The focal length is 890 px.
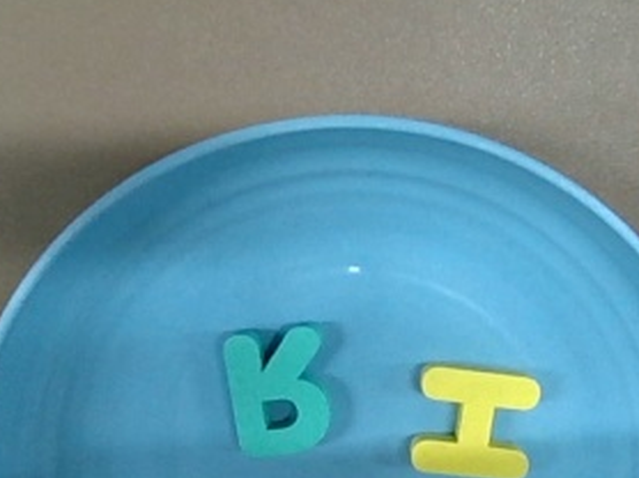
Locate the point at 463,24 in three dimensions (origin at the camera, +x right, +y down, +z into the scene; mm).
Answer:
(37, -55, 231)

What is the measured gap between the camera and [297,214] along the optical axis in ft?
0.760

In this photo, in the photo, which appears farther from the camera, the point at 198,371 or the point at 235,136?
the point at 198,371

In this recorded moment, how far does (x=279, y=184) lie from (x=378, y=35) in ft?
0.152

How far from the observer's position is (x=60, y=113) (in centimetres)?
24.2

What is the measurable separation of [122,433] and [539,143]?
0.447 feet

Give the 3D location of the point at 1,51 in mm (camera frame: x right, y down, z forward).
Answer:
(-81, -48, 241)

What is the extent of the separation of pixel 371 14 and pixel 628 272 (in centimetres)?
9.3

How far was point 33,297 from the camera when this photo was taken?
8.77 inches

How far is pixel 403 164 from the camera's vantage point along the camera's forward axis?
0.222 m

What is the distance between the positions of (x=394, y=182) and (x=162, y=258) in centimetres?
6.3

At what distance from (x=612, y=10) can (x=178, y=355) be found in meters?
0.145

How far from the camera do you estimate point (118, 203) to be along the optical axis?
0.216 meters

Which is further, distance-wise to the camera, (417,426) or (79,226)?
(417,426)

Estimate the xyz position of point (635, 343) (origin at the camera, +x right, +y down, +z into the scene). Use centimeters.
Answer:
(8.2, 2.7, 22.4)

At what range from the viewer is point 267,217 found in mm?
232

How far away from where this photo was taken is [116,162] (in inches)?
9.53

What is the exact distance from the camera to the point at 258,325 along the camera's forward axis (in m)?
0.239

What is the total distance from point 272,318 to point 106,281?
4.3cm

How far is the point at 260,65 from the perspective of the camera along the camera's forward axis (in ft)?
0.775
